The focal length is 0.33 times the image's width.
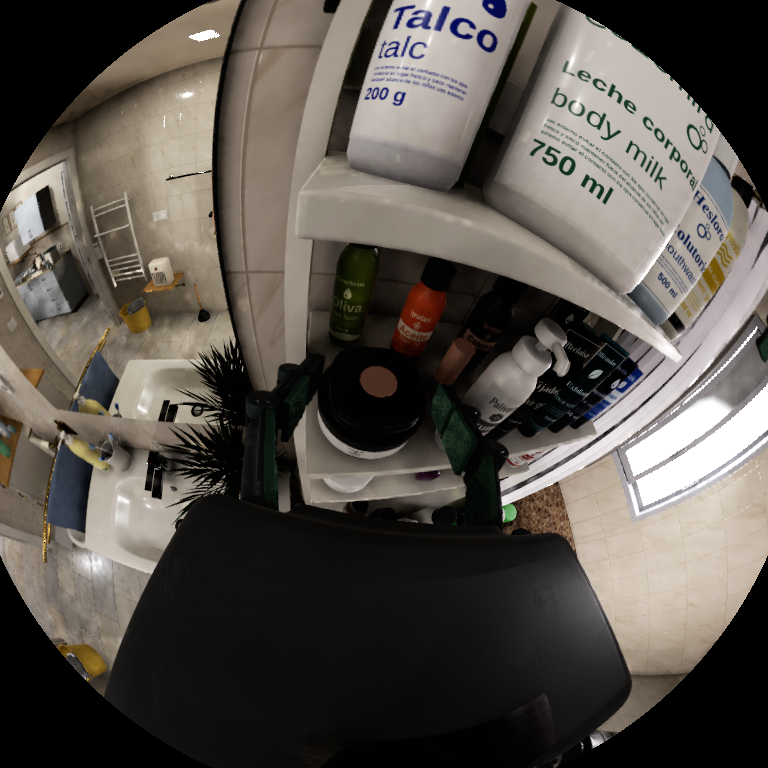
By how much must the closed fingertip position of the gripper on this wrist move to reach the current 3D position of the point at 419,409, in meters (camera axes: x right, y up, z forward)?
(0.029, -0.011, 0.014)

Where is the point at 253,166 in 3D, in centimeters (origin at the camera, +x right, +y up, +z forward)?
(-11.7, 19.5, 14.6)

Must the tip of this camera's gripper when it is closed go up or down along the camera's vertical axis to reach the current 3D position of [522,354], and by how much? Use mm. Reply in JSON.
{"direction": "up", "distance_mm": 25}

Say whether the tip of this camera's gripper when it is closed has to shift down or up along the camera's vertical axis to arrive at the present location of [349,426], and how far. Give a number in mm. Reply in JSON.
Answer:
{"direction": "down", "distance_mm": 22}

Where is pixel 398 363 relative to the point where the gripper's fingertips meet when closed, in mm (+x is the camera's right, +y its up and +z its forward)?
(15, 24, 35)

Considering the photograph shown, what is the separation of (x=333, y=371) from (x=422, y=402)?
7.0 centimetres

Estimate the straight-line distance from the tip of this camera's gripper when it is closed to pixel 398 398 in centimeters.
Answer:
2.0

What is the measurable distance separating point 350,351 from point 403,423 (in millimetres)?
72

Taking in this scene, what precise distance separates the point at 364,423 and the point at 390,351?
71 millimetres

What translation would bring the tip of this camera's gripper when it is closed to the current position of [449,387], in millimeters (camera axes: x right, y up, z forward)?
(50, 5, 10)

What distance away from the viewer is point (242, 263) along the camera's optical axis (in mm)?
228

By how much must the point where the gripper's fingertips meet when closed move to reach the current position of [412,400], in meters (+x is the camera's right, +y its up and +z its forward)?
(0.024, -0.005, 0.017)

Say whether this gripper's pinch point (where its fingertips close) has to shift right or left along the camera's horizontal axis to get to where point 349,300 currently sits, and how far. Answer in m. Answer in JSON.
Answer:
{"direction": "left", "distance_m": 0.028}

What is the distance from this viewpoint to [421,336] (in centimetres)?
23.8

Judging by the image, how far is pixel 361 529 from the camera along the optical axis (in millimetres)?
45

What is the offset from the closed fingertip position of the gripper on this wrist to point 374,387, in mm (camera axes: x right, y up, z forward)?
(-4, 5, 15)

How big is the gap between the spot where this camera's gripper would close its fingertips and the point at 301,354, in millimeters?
89

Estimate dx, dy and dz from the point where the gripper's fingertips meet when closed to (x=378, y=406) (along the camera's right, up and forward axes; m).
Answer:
(-0.001, -0.009, 0.007)

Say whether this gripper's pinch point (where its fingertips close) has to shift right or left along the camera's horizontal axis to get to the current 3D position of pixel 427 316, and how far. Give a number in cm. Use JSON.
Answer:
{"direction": "right", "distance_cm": 4.2}

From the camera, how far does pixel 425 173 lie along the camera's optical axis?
0.224 feet
